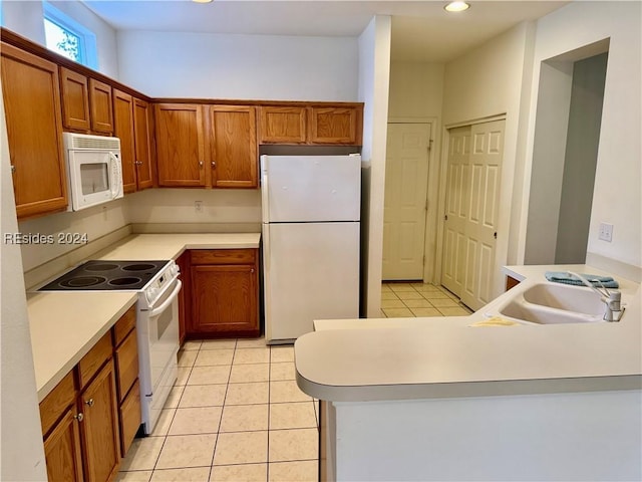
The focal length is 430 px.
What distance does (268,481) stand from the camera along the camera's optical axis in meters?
2.12

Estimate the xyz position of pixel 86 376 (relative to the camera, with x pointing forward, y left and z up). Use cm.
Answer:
(171, 93, -54)

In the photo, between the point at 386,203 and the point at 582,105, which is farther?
the point at 386,203

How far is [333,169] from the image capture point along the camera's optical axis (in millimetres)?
3412

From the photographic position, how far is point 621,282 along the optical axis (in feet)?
7.87

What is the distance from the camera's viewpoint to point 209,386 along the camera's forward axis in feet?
9.82

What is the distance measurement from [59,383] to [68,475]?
1.26 feet

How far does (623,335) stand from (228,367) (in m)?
2.71

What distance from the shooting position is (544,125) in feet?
10.7

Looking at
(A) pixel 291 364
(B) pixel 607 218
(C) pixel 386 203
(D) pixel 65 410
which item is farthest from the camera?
(C) pixel 386 203

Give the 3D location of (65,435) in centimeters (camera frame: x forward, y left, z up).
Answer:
(155, 92, -70)

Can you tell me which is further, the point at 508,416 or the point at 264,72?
the point at 264,72

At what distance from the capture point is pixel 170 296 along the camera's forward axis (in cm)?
271

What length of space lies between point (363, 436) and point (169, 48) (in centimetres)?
385

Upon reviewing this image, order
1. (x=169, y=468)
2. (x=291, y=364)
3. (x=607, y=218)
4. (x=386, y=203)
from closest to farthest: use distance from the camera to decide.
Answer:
(x=169, y=468) < (x=607, y=218) < (x=291, y=364) < (x=386, y=203)

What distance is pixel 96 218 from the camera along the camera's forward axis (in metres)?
3.24

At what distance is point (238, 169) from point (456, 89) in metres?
2.50

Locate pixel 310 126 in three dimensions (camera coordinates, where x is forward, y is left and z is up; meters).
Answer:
(3.76, 0.09, 1.01)

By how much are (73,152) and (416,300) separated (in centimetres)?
361

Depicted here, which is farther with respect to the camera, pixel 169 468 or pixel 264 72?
pixel 264 72

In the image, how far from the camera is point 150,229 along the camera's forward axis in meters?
4.03

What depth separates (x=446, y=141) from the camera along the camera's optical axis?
16.1 feet

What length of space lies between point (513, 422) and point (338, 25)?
3.36m
